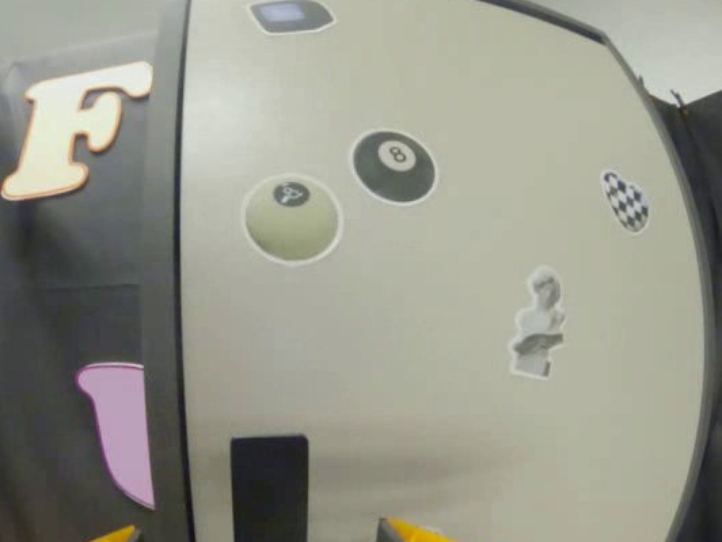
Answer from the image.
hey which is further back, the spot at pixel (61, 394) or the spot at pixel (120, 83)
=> spot at pixel (120, 83)
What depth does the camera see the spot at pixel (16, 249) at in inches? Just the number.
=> 9.6
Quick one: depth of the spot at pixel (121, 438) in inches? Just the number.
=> 9.2
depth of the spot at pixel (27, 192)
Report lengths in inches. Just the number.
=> 9.9
